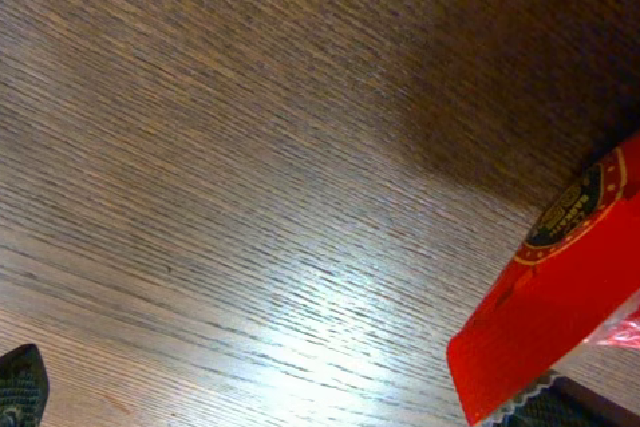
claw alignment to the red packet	Right 55 millimetres, up 31 millimetres.
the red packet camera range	71 millimetres.
